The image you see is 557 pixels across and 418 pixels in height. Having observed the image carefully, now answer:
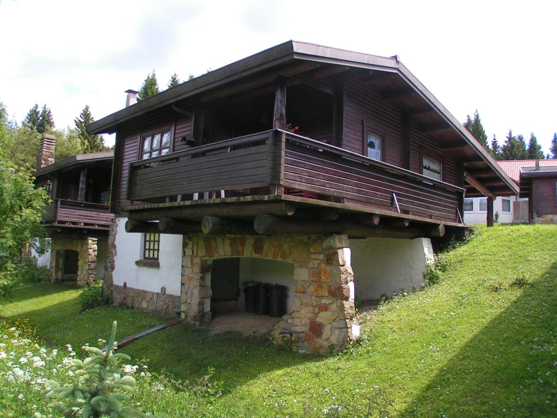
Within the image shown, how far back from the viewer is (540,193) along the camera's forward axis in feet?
77.3

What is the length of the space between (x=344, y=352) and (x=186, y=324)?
4798 mm

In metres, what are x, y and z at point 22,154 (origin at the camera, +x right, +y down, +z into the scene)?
(-23.29, -4.93, 36.53)

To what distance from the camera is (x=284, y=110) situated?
750cm

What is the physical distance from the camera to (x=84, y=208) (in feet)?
58.6

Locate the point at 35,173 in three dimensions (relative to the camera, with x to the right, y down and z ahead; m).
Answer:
(-12.90, -1.89, 21.28)

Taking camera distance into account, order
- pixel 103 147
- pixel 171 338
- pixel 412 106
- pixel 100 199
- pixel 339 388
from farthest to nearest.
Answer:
1. pixel 103 147
2. pixel 100 199
3. pixel 412 106
4. pixel 171 338
5. pixel 339 388

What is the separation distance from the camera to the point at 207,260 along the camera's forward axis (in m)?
10.9

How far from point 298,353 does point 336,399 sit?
2.12m

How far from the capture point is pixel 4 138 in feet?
46.6

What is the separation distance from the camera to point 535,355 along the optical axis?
220 inches

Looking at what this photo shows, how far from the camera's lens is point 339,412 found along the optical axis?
540 cm

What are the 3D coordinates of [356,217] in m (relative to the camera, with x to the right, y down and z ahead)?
(1.65, 0.17, 8.45)

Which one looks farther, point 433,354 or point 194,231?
point 194,231

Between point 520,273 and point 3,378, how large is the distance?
9.61 metres

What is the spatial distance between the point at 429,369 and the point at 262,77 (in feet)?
19.9

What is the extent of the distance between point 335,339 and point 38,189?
38.5 feet

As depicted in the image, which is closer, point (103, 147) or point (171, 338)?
point (171, 338)

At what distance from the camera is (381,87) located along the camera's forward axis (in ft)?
35.3

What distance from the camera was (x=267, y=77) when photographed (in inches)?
315

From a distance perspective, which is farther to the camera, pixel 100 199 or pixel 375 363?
pixel 100 199

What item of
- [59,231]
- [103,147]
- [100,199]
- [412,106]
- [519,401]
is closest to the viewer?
[519,401]

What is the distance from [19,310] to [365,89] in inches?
581
